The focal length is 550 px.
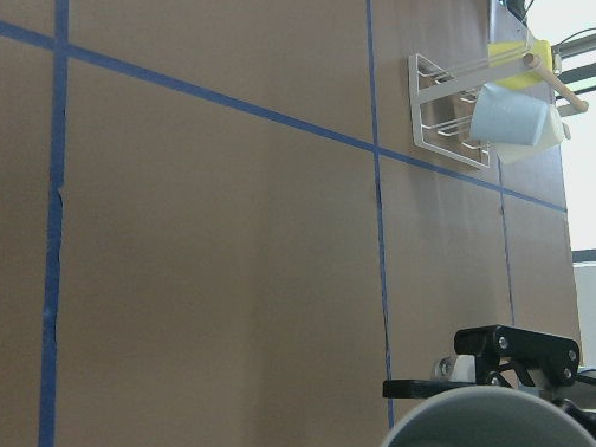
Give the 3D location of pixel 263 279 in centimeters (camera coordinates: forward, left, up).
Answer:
(51.2, 3.2, -5.2)

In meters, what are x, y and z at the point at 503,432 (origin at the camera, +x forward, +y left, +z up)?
(0.249, -0.094, -0.096)

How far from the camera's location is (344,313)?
0.596 meters

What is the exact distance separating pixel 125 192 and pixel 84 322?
9.9 centimetres

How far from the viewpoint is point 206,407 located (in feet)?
1.469

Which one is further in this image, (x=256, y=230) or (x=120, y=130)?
(x=256, y=230)

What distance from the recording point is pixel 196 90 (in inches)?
18.93

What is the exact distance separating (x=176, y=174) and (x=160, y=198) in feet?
0.089

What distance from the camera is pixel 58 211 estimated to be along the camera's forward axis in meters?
0.379

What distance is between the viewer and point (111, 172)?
412mm

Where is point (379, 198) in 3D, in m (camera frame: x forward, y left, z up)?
(0.676, -0.100, 0.031)

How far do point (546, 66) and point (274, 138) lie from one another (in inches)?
14.72

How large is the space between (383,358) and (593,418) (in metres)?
0.368

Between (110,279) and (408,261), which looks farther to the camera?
(408,261)

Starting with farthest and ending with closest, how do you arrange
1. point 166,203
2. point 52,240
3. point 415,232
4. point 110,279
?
point 415,232
point 166,203
point 110,279
point 52,240

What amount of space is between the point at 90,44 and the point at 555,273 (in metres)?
1.051

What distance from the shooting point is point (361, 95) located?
0.675 m

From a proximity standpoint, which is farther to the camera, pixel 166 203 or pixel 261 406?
pixel 261 406

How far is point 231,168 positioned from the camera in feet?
1.641

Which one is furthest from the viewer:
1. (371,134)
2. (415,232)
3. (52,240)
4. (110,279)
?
(415,232)

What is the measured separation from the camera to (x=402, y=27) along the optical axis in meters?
0.774

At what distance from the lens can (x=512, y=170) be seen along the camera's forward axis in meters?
1.034

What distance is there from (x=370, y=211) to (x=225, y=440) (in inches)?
12.47
